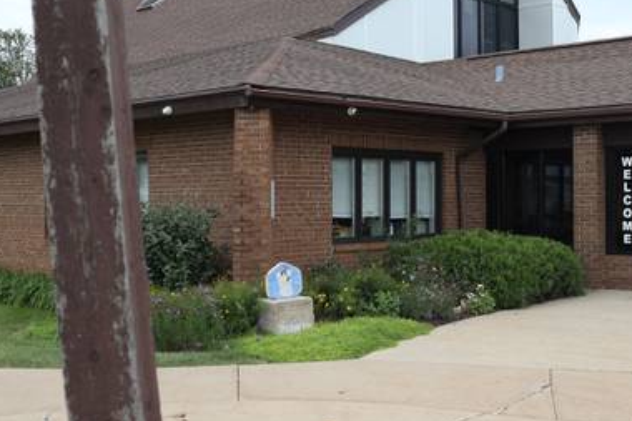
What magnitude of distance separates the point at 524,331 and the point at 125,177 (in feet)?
29.3

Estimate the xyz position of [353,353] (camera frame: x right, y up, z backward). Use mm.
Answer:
(392, -1471, -9702)

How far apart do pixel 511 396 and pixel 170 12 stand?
20008mm

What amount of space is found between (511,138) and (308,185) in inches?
195

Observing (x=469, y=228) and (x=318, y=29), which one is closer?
(x=469, y=228)

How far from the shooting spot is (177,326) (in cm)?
1023

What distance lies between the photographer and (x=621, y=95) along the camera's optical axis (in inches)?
580

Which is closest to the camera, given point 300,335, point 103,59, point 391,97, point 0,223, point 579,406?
point 103,59

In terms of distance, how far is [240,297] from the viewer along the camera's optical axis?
1094 centimetres

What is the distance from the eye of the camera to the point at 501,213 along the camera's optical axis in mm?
16454

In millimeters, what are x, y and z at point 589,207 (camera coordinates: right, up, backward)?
(4483, 53, -15104)

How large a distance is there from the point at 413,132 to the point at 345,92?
2.23m

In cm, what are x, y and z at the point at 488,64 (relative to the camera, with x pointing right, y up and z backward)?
(366, 311, -1969)

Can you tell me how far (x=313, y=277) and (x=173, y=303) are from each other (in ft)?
8.94

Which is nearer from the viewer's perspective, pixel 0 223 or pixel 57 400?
pixel 57 400

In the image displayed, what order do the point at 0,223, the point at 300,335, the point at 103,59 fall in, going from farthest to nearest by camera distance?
the point at 0,223 → the point at 300,335 → the point at 103,59

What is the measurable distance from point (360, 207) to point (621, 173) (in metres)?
4.46

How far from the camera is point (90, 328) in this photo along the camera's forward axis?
107 inches

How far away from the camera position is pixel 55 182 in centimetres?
270

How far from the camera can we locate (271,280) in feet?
36.0

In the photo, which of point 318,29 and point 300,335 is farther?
point 318,29

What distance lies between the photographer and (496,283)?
12.9 m

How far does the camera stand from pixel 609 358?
931cm
